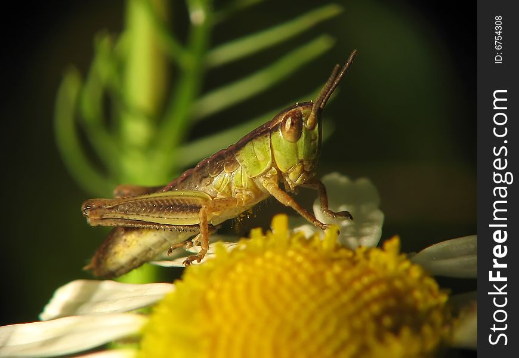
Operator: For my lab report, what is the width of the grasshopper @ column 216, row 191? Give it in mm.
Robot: 3
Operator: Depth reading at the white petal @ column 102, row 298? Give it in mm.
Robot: 34
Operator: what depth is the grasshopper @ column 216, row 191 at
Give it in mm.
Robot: 38
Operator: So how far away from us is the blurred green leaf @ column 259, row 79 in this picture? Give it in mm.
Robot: 44
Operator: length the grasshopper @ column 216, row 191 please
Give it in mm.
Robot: 15
